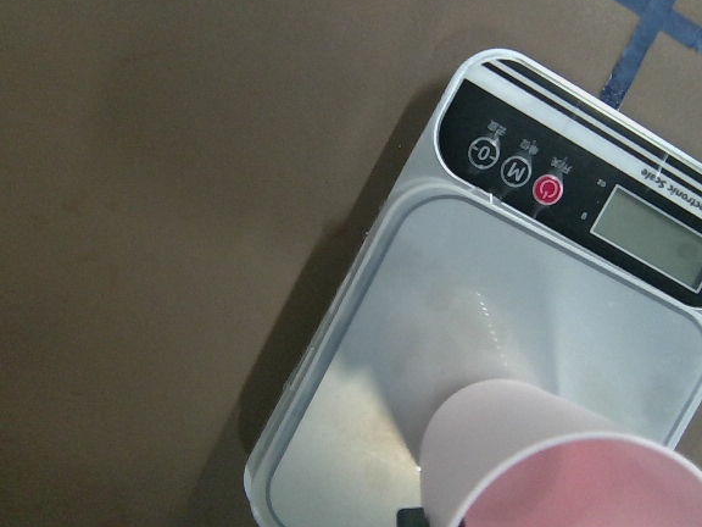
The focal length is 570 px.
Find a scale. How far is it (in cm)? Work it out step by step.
Position in the image: (549, 248)
Edges: (351, 269), (674, 445)
Size in the image = sqrt((674 - 351)^2 + (445 - 269)^2) = 368 px
Actual size ≈ 14.7 cm
Distance from the camera = focal length * actual size / size in the image = 570 * 14.7 / 368 = 22.8 cm
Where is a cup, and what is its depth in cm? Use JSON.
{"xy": [516, 458], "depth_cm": 15.2}
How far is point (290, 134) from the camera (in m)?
0.225
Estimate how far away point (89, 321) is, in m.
0.227
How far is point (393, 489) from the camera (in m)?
0.215
